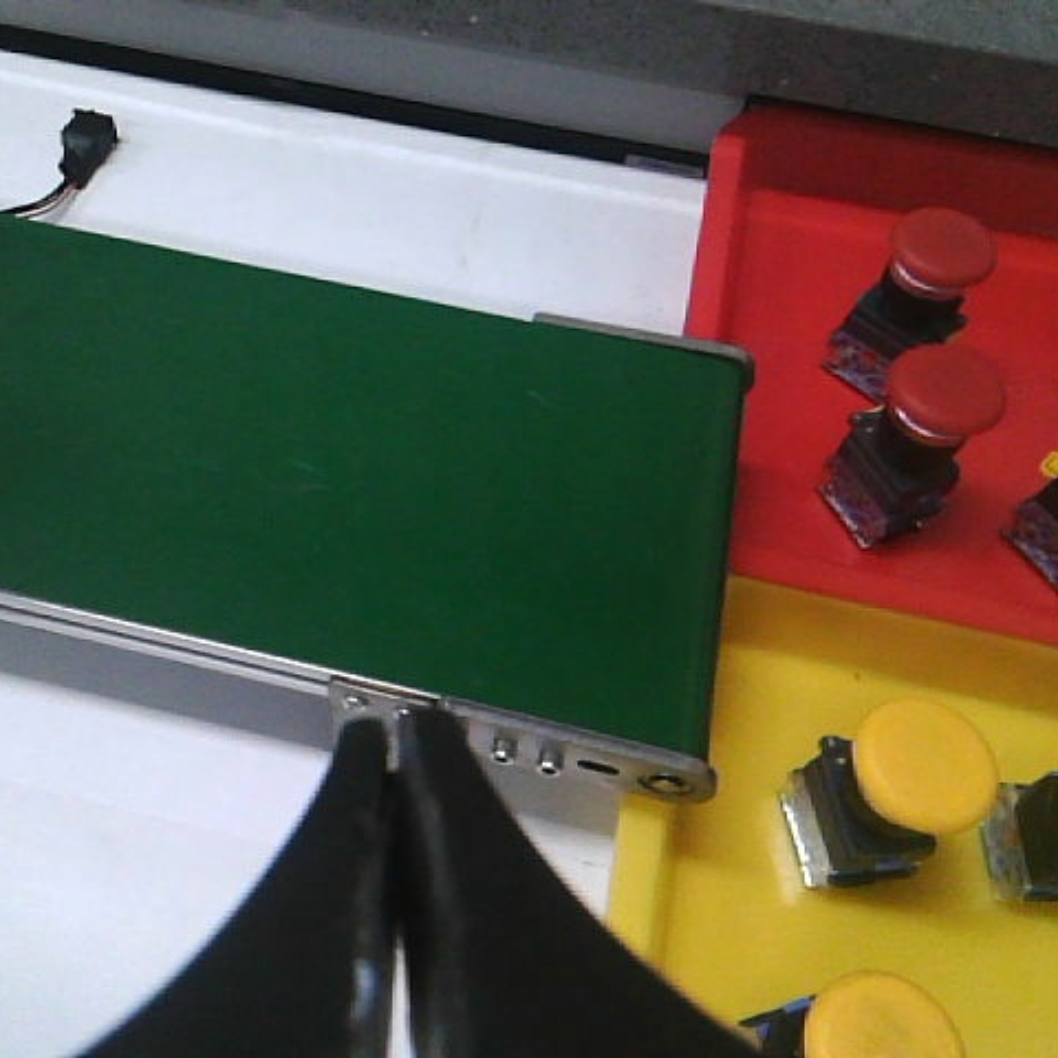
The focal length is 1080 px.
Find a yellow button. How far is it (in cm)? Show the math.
Pixel: (924, 765)
Opposite edges: (856, 767), (995, 767)
Apparent span = 995 - 856 = 139 px
Actual span ≈ 3.6 cm
Depth = focal length * actual span / apparent span = 1080 * 3.6 / 139 = 28.0 cm
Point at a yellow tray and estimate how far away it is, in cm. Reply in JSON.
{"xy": [710, 902], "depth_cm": 34.7}
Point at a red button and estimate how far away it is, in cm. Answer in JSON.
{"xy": [944, 386], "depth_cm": 36.1}
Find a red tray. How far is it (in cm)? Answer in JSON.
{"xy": [807, 188], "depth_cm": 51.2}
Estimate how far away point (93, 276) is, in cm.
39.6
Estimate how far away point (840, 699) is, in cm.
38.3
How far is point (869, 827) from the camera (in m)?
0.315
